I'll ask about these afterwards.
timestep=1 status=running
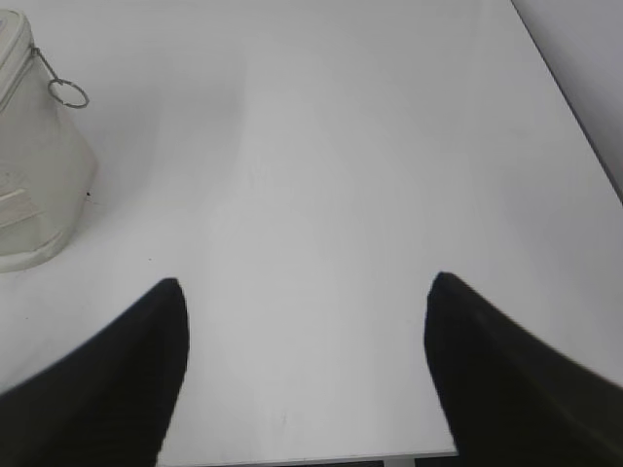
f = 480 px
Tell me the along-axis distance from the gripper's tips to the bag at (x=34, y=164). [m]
That'd be 0.214 m.
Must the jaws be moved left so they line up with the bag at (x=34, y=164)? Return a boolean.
True
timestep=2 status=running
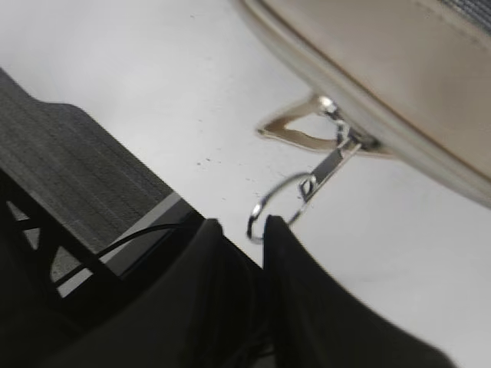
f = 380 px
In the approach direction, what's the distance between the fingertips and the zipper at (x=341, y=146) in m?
I'd say 0.127 m.
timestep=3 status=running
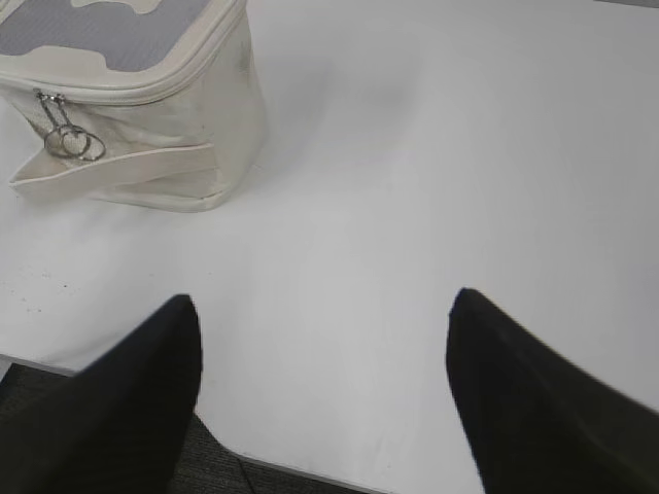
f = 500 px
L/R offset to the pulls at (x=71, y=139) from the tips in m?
It's 0.173 m to the left.
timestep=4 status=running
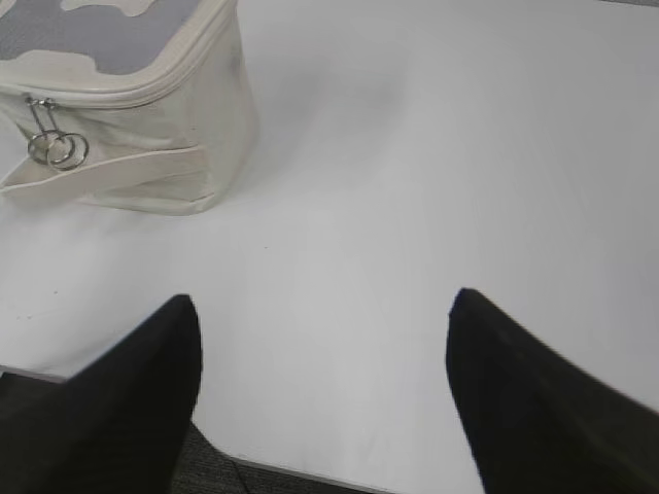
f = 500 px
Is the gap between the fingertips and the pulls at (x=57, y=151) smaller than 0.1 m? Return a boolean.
False
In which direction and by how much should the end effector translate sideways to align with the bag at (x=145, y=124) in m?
Close to 0.115 m to the left.
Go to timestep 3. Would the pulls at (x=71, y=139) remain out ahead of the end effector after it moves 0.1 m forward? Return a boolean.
True
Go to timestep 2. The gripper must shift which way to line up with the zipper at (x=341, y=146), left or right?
right
